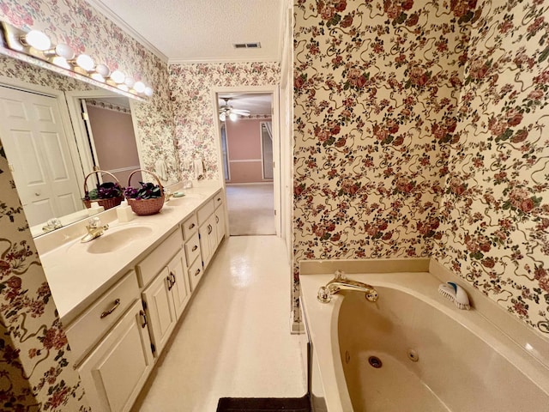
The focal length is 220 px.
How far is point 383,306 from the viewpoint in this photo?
4.00ft

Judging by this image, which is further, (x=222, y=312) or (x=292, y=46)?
(x=222, y=312)

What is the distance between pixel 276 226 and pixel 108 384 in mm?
2526

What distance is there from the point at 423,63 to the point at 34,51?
2014 millimetres

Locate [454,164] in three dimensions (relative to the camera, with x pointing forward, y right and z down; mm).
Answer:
(1148, 959, -222)

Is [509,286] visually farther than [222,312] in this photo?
No

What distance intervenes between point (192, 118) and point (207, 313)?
2.29 m

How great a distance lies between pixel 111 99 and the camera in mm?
1751

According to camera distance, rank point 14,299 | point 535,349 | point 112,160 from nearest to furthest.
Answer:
point 14,299 < point 535,349 < point 112,160

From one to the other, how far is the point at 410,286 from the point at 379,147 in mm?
804

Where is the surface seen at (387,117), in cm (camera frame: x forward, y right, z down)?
(113, 59, -47)

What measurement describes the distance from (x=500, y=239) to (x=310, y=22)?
4.24 ft

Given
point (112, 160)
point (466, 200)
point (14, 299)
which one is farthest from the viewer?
point (112, 160)

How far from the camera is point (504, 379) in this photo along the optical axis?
81 cm

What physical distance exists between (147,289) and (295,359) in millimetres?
1003

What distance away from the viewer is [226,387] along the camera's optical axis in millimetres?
1223

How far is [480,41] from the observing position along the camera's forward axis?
98 centimetres

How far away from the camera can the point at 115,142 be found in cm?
176

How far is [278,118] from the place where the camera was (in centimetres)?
275

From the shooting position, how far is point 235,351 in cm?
144

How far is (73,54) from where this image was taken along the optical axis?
1.32 metres

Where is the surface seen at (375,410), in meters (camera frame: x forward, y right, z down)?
(0.98, 0.46, 0.93)

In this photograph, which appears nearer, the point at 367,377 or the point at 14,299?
the point at 14,299
